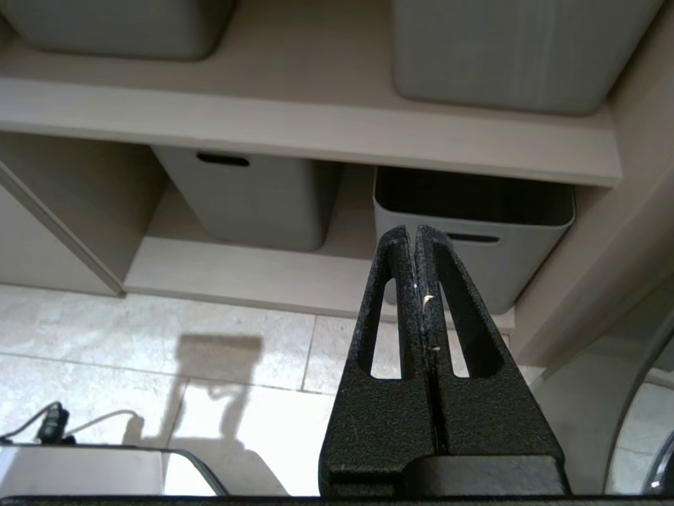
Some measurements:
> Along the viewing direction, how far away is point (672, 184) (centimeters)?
35.9 centimeters
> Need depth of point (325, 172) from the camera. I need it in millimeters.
782 millimeters
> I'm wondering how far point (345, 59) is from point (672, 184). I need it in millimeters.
366 millimeters
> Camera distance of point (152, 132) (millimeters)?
500 millimeters
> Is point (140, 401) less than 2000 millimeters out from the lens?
Yes
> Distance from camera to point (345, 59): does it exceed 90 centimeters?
No
